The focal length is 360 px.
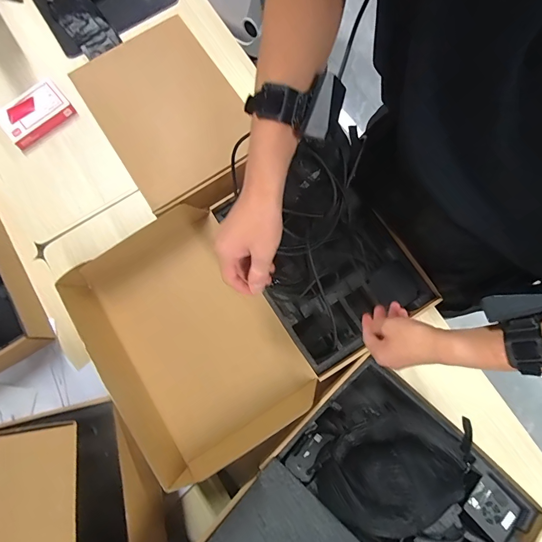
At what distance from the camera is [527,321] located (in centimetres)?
39.5

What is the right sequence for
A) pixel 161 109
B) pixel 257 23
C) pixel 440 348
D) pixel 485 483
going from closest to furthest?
pixel 440 348, pixel 485 483, pixel 161 109, pixel 257 23

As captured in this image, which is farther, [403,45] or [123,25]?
[123,25]

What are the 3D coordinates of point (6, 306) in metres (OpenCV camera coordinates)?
(-0.469, 0.063, 0.629)

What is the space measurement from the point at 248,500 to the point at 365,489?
172 mm

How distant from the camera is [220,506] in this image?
60.6cm

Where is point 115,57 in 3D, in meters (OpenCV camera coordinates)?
(-0.303, -0.417, 0.695)

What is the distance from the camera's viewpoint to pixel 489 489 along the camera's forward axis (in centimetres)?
57.4

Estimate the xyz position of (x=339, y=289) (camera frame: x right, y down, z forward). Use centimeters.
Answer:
(12.3, 3.4, 63.7)

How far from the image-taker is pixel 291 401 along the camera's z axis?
58.9 cm

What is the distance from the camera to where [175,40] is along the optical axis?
2.416ft

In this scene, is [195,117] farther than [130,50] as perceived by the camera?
Yes

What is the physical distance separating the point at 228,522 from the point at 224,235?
414mm

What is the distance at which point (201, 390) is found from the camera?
572 millimetres

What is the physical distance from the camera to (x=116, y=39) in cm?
81.7

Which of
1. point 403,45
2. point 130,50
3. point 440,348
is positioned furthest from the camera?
point 130,50

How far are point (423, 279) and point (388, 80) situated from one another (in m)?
0.389

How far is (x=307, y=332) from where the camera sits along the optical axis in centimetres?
62.3

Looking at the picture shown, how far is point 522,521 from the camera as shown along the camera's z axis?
0.558m

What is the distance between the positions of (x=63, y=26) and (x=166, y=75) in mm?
303

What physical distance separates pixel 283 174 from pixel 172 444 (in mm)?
429

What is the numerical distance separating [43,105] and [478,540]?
1132 millimetres

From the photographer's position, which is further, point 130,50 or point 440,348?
point 130,50
